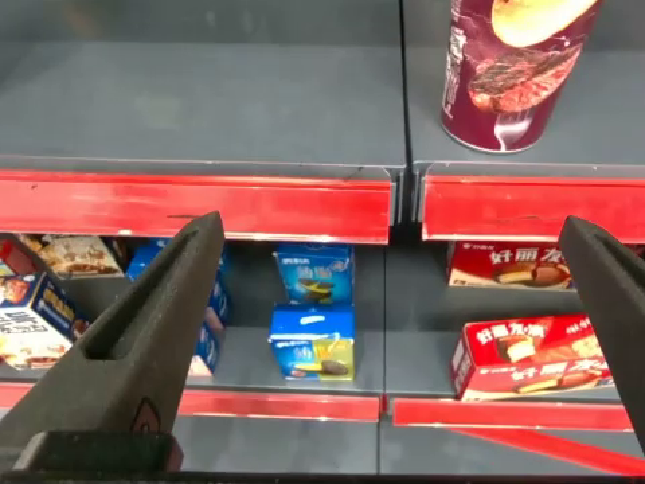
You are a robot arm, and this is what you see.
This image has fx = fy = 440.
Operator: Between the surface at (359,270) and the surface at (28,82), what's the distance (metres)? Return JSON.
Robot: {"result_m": 0.480}
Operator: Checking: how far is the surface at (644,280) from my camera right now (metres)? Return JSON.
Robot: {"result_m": 0.089}
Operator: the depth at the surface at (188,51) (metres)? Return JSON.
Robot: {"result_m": 0.358}
